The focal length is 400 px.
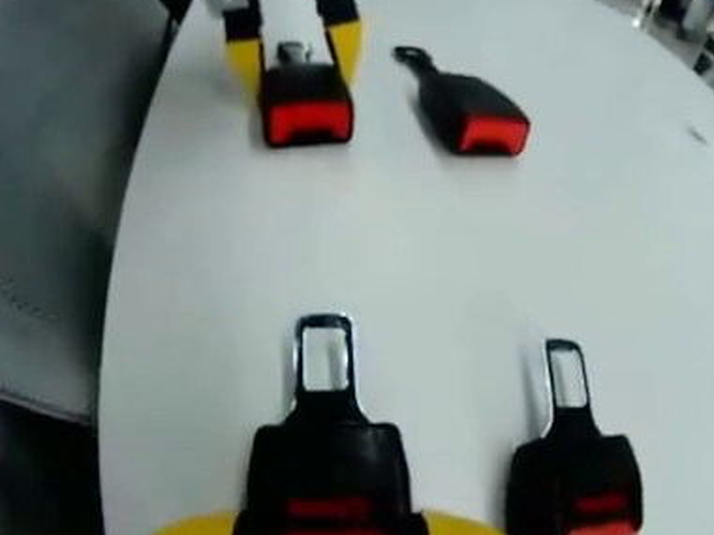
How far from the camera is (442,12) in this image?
42.0 cm

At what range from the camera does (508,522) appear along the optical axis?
0.379ft

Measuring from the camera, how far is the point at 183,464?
0.395 ft

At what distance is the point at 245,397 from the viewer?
0.14 meters

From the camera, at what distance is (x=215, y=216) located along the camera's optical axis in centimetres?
18.8

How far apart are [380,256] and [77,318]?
0.480 feet

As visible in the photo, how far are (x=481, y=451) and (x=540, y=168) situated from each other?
7.28 inches

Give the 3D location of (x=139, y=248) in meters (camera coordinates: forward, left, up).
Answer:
(0.174, 0.104, 0.013)

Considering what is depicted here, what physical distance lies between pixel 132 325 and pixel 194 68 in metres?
0.24

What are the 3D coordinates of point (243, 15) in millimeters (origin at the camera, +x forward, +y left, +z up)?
(202, 62, 159)

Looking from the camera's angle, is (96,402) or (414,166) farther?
(414,166)

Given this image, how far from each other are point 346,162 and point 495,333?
0.392 ft

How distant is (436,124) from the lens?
23.7 cm

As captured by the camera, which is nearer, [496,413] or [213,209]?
[496,413]

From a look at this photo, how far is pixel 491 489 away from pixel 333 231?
0.428ft

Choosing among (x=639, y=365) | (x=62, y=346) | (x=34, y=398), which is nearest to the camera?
(x=34, y=398)

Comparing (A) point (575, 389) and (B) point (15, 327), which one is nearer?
(B) point (15, 327)

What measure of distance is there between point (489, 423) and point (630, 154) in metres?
0.29

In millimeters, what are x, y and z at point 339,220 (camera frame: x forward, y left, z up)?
(191, 8, 23)

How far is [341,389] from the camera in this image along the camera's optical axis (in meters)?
0.13

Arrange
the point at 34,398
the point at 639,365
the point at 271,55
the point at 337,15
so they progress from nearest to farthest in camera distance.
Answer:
the point at 34,398 < the point at 639,365 < the point at 337,15 < the point at 271,55

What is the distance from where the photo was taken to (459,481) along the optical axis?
127 millimetres

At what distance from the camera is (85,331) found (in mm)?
154
